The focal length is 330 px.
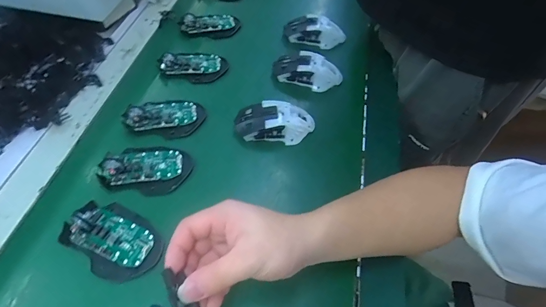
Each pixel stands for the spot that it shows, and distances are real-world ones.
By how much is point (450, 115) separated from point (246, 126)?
1.031 feet

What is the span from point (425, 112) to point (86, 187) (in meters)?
0.508

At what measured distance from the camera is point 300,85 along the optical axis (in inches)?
21.63

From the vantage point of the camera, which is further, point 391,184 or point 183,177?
point 183,177

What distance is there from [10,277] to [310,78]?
0.469 m

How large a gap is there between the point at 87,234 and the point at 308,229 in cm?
25.6

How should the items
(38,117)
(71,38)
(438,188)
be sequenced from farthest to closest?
1. (71,38)
2. (38,117)
3. (438,188)

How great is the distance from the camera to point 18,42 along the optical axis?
1.731 feet

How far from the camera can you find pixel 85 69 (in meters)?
0.543

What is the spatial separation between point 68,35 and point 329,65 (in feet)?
1.447

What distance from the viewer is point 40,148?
17.98 inches

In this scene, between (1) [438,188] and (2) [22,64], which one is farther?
(2) [22,64]

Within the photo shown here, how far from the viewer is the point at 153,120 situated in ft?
1.592

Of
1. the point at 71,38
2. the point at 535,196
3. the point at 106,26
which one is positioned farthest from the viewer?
the point at 106,26

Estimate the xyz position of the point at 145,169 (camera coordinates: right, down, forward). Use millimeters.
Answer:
(-168, 22, 436)

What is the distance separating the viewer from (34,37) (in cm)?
53.8

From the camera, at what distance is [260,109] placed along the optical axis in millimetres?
475

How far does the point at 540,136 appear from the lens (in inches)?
43.07

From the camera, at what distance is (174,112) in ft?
1.626

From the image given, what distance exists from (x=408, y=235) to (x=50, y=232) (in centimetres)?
41.2

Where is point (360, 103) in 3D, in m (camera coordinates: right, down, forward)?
(0.153, -0.087, 0.577)

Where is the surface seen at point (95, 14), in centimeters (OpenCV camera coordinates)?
(-30.2, -23.7, 56.2)

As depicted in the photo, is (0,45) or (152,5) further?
(152,5)
